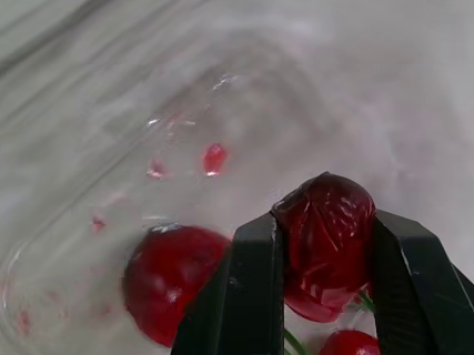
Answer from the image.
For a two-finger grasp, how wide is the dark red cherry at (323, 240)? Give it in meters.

0.017 meters

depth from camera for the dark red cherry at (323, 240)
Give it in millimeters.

86 millimeters

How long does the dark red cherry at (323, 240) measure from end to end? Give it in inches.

1.2 inches

